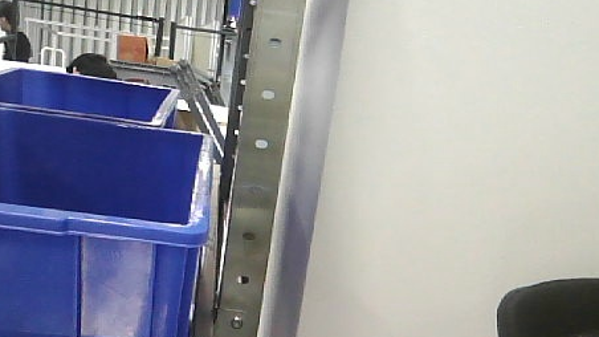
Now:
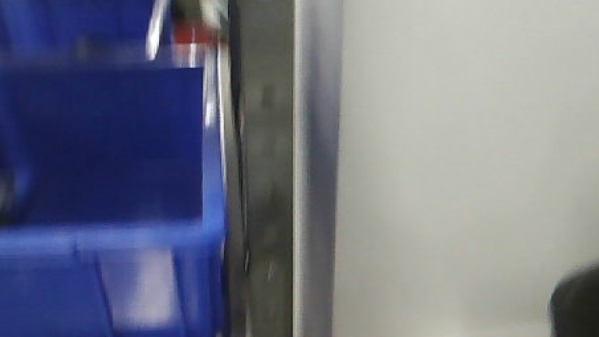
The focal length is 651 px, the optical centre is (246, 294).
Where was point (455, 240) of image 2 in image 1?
[412, 334]
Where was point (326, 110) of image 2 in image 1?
[310, 189]
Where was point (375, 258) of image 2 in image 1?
out of view
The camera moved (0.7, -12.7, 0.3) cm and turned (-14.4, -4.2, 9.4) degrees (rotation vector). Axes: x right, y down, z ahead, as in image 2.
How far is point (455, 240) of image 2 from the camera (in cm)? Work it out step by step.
In image 1: (412, 334)
Lens distortion: small
Without the rotation = (412, 334) rotated by (14.4, 4.2, -9.4) degrees = (459, 135)
Shift in y = 135 - 240 = -105 px
Pixels from centre = 135 - 294 = -159 px
Depth = (focal length * move down - pixels from centre * move ahead) / shift = (651 * (-12.7) - (-159) * 0.3) / (-105) = (-8267.7 - (-47.7)) / (-105) = -8220 / (-105) = 78.3 cm
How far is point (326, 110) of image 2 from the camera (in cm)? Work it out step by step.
In image 1: (310, 189)
Lens distortion: small
Without the rotation = (310, 189) rotated by (14.4, 4.2, -9.4) degrees = (332, -6)
Shift in y = -6 - 110 = -116 px
Pixels from centre = -6 - 294 = -300 px
Depth = (focal length * move down - pixels from centre * move ahead) / shift = (651 * (-12.7) - (-300) * 0.3) / (-116) = (-8267.7 - (-90)) / (-116) = -8177.7 / (-116) = 70.5 cm
